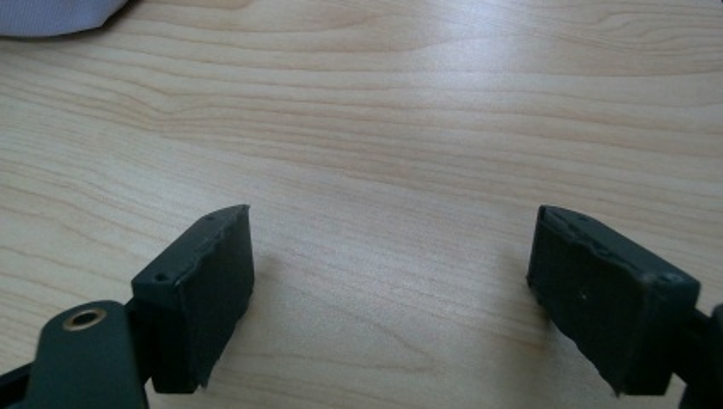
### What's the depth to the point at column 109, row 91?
The camera is 13.9cm from the point at column 109, row 91.

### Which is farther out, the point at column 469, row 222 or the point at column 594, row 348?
Farther: the point at column 469, row 222

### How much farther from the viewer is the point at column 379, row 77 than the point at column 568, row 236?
6.7cm.

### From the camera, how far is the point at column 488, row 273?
Maybe 10.5cm.

